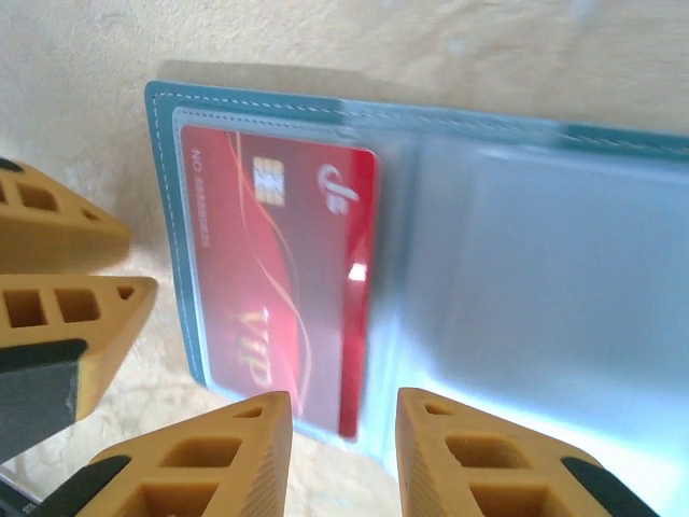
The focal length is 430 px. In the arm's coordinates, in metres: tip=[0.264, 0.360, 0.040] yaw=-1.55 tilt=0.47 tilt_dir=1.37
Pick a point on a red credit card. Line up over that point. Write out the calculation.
Red credit card: at (283, 209)
Spot straight below the gripper: (384, 354)
Gap right in the image ≈ -0.025 m
Gap up in the image ≈ 0.040 m
Image right, in the arm's axes = (cos(yaw), sin(yaw)) = (cos(-1.55), sin(-1.55)) = (0.021, -1.000)
Image up, in the arm's axes = (-sin(yaw), cos(yaw)) = (1.000, 0.021)
Move = gap right × image right + gap up × image up = -0.025 × (0.021, -1.000) + 0.040 × (1.000, 0.021) = (0.039, 0.026) m
New position = tip + move = (0.264, 0.360) + (0.039, 0.026) = (0.303, 0.386) m
Length of the move = √(0.039² + 0.026²) = 0.047 m
Lined up before moving (within 0.02 m)? 0.047 ≥ 0.02, so no
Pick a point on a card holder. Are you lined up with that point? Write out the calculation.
Card holder: at (530, 296)
Spot straight below the gripper: (384, 354)
Gap right in the image ≈ 0.032 m
Gap up in the image ≈ 0.023 m
Image right, in the arm's axes = (cos(yaw), sin(yaw)) = (cos(-1.55), sin(-1.55)) = (0.021, -1.000)
Image up, in the arm's axes = (-sin(yaw), cos(yaw)) = (1.000, 0.021)
Move = gap right × image right + gap up × image up = 0.032 × (0.021, -1.000) + 0.023 × (1.000, 0.021) = (0.024, -0.032) m
New position = tip + move = (0.264, 0.360) + (0.024, -0.032) = (0.288, 0.328) m
Length of the move = √(0.024² + (-0.032)²) = 0.040 m
Lined up (within 0.02 m)? 0.040 ≥ 0.02, so no
